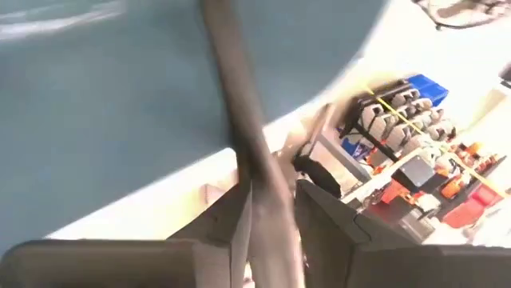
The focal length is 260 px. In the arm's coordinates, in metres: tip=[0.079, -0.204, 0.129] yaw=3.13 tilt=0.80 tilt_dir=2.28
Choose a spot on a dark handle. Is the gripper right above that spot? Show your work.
Dark handle: pixel (240, 120)
Spot straight below the gripper: (238, 139)
Offset right in the picture: about 0.006 m
Offset up in the picture: about 0.005 m
Picture right, in the arm's axes = (cos(yaw), sin(yaw)) = (cos(3.13), sin(3.13)) = (-1.000, 0.012)
Picture up, in the arm's axes = (-sin(yaw), cos(yaw)) = (-0.012, -1.000)
Move = offset right * picture right + offset up * picture up = 0.006 * (-1.000, 0.012) + 0.005 * (-0.012, -1.000) = (-0.006, -0.005) m
Target = tip + move = (0.079, -0.204) + (-0.006, -0.005) = (0.073, -0.209) m
Length of the move = sqrt((-0.006)^2 + (-0.005)^2) = 0.008 m
Lined up (within 0.02 m)? 0.008 < 0.02, so yes
